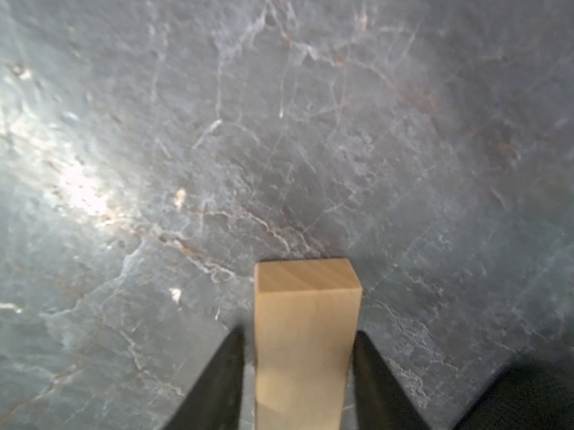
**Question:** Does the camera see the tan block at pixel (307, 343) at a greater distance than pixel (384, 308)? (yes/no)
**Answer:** no

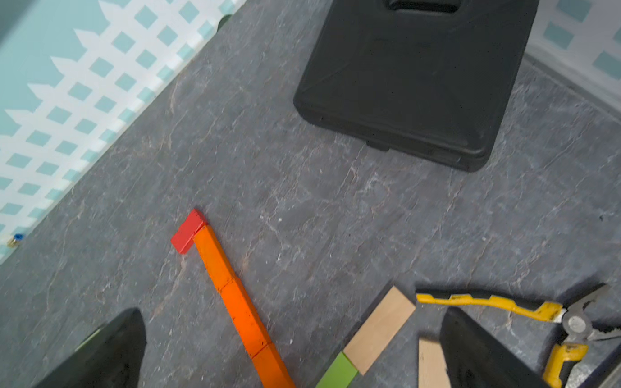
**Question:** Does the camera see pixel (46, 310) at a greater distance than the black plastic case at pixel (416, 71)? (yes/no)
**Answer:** yes

